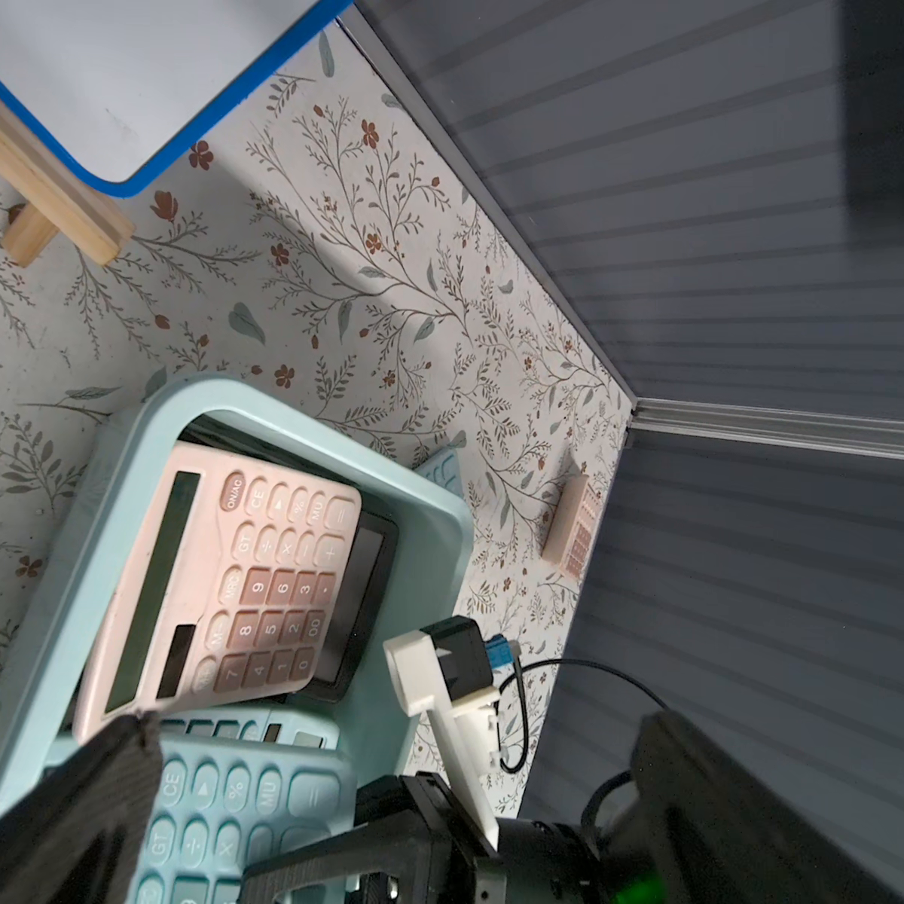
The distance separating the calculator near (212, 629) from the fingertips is 17 centimetres.
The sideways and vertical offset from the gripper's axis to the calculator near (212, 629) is 8 centimetres to the left and 9 centimetres down.
